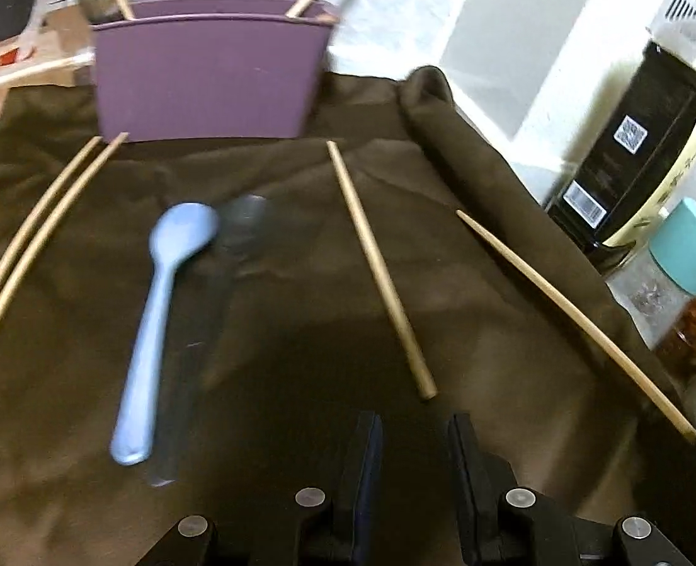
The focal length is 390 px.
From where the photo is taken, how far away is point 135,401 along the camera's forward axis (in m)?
0.141

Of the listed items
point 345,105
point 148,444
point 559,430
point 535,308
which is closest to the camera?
point 148,444

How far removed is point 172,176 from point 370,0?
277mm

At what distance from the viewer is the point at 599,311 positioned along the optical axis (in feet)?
0.612

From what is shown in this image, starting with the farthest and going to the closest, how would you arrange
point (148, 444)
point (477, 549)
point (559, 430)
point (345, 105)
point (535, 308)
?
1. point (345, 105)
2. point (535, 308)
3. point (559, 430)
4. point (148, 444)
5. point (477, 549)

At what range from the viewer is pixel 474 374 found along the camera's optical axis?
18.5cm

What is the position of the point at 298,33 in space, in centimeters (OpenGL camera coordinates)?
(-4.2, 17.7, -23.3)

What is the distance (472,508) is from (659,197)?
0.860ft

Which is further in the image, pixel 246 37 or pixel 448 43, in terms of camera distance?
pixel 448 43

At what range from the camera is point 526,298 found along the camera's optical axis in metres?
0.222

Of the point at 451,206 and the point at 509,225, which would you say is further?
the point at 451,206

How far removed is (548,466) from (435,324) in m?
0.095

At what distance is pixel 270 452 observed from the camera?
14.3 cm

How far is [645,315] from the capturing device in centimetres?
19.2

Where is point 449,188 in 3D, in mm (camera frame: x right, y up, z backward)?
(77, 74, -288)

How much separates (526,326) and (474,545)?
0.567ft

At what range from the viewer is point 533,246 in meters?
0.222

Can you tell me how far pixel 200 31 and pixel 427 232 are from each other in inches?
8.55

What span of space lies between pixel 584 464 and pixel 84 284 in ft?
0.908

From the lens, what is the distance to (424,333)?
0.649ft

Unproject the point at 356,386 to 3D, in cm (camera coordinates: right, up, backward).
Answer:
(0.3, -4.6, -17.0)

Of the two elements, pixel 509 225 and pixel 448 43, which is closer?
pixel 509 225

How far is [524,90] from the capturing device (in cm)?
25.6
